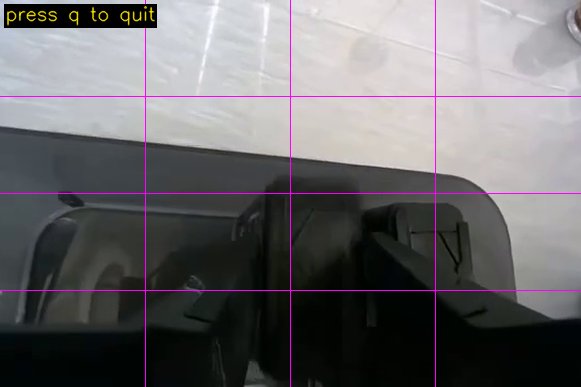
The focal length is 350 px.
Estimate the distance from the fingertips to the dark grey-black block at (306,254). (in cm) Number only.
2.0

